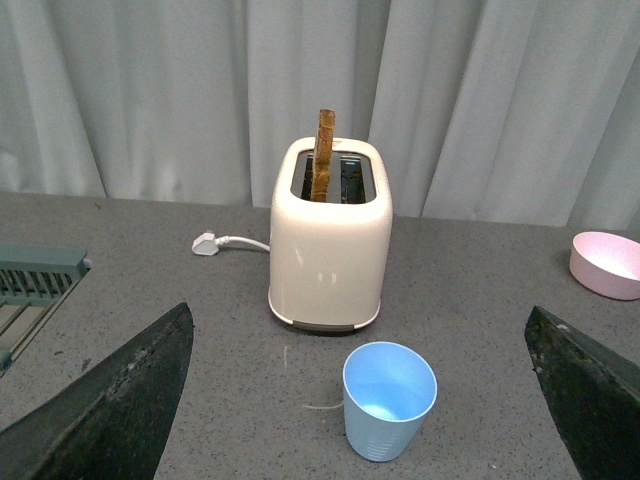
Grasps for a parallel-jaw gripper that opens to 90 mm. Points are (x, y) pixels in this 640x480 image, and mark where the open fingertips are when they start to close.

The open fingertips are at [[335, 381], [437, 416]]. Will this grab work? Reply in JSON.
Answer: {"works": true}

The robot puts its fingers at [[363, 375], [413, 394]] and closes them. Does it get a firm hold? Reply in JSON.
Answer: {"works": false, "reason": "too_narrow"}

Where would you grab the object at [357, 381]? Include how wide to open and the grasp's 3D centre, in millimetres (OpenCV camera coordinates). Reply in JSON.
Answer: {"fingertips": [[335, 382], [437, 413]], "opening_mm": 90, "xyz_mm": [56, 131, 344]}

